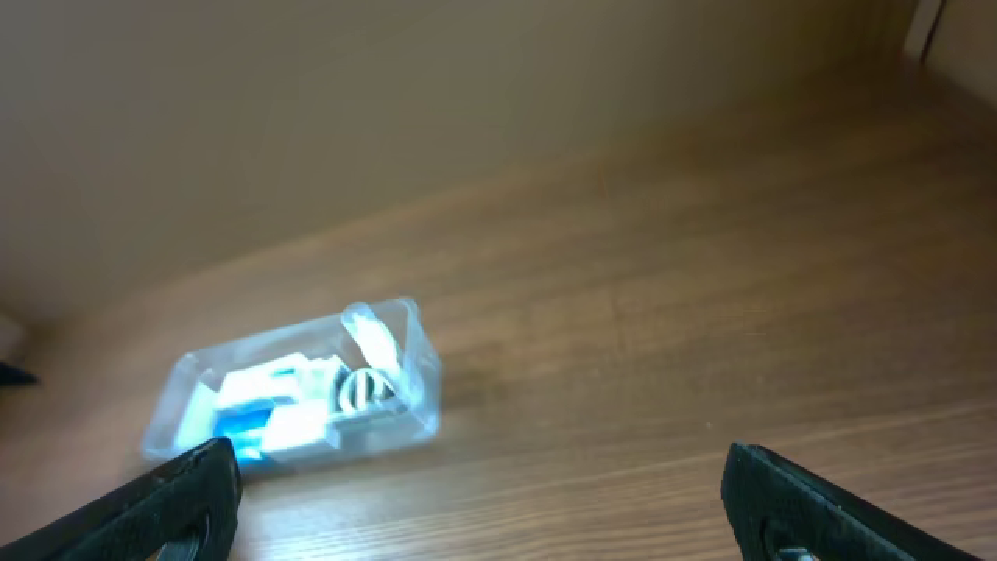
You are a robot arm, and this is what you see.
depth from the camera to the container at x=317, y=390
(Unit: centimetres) approximately 57.6 cm
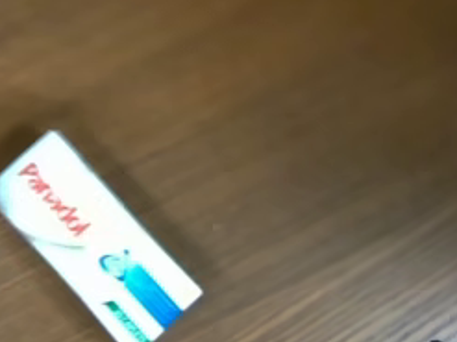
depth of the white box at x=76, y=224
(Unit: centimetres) approximately 31.7 cm
